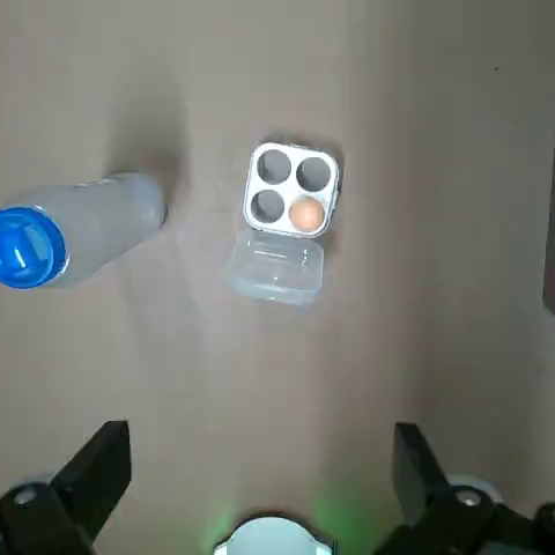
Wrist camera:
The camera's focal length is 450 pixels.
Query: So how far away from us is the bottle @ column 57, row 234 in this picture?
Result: 35.3 cm
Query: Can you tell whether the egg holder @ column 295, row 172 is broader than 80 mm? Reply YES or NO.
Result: YES
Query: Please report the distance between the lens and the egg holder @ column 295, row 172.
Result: 52.9 cm
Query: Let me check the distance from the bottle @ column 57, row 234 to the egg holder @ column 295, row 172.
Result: 27.5 cm
